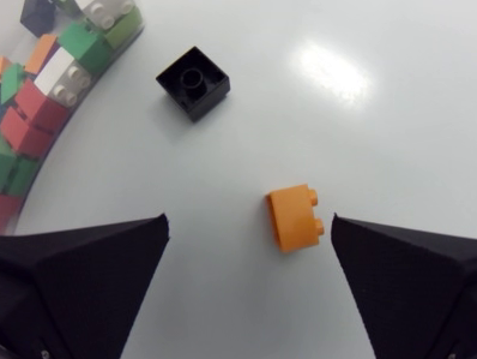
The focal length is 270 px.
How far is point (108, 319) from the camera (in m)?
0.06
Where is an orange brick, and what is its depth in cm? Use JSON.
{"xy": [296, 217], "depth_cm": 12.8}
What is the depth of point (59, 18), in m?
0.10
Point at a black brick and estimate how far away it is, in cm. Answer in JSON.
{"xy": [194, 82], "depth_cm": 16.4}
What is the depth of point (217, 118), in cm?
17.0
